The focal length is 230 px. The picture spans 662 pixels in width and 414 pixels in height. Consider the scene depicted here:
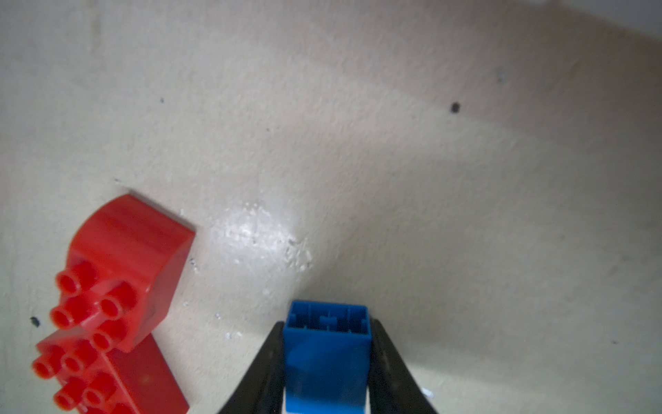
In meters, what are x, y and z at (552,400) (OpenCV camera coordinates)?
(0.096, 0.078, 0.099)

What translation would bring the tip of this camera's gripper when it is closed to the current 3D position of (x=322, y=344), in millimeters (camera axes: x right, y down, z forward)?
(-1, -3, -11)

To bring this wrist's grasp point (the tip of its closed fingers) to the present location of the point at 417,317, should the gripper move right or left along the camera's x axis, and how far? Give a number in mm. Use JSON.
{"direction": "right", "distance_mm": 38}

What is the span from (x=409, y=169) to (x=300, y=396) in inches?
3.45

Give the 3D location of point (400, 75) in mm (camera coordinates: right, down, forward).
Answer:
(23, -38, 75)

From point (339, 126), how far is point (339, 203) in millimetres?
26

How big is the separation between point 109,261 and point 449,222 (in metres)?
0.125

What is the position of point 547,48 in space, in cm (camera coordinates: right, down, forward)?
(6.5, -4.3, 6.9)

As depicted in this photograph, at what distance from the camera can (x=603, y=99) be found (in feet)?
0.231

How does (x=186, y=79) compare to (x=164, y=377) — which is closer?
(x=186, y=79)

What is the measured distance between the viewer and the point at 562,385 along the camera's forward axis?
0.317ft

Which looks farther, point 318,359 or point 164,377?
point 164,377

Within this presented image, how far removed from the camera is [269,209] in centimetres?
9.1

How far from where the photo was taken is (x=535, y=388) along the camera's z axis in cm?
9.8

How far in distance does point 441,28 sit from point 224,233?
0.102 metres

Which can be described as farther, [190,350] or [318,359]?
[190,350]

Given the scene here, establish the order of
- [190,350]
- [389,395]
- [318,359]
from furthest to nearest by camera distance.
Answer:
[190,350], [318,359], [389,395]

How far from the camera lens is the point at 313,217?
0.090 m

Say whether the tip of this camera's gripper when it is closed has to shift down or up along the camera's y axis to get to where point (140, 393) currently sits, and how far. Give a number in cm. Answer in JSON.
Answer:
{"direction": "down", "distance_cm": 3.1}

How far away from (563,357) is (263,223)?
13.0 centimetres

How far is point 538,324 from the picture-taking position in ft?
0.299

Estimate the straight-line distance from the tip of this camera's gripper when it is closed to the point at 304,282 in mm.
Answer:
22

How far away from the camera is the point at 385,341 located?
0.266 ft

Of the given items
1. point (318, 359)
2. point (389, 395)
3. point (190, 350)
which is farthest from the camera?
point (190, 350)

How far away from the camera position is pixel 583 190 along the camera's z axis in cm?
7.7

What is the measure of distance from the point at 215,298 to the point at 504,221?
0.121 meters

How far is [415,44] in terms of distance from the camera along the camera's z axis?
7.2 centimetres
